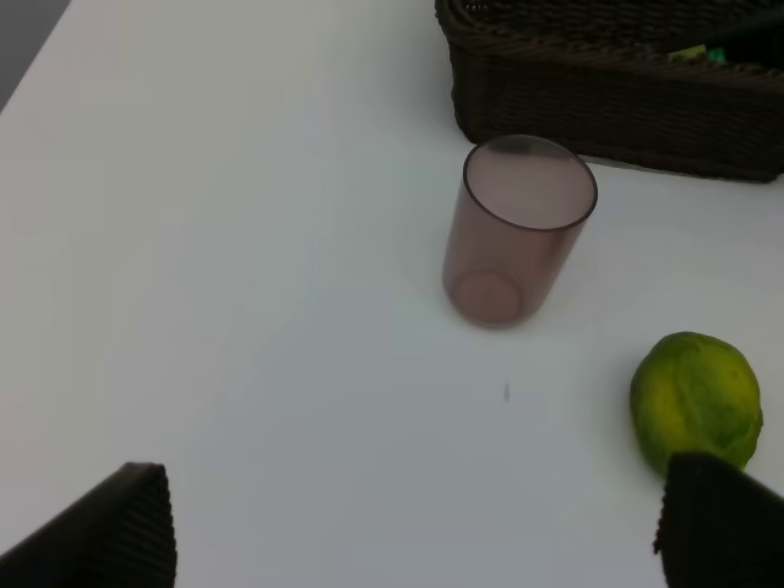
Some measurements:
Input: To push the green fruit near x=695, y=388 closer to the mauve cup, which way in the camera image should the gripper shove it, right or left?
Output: left
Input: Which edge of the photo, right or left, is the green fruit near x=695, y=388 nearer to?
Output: right
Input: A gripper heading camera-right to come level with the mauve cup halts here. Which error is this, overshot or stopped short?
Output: stopped short
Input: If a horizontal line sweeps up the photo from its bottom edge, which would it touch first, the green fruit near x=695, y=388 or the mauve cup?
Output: the green fruit
